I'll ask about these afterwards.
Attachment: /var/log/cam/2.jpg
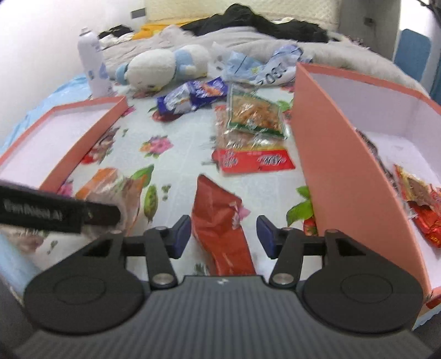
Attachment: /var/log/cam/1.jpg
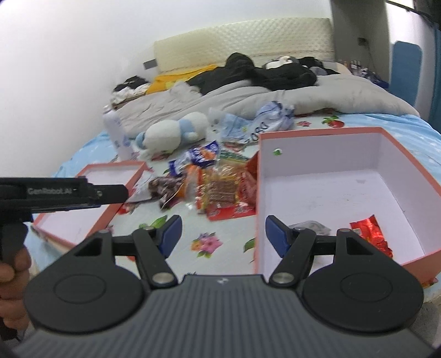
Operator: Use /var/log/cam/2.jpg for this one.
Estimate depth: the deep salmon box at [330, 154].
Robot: The depth of the deep salmon box at [330, 154] is 170mm.
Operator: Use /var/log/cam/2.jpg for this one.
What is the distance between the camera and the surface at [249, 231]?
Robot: In camera coordinates, the surface at [249, 231] has a depth of 204mm.
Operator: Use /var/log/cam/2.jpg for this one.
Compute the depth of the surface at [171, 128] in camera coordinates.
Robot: Measured from the camera, the surface at [171, 128] is 358mm away.
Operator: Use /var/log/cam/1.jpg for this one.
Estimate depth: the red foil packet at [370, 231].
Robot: The red foil packet at [370, 231] appears at a camera distance of 269mm.
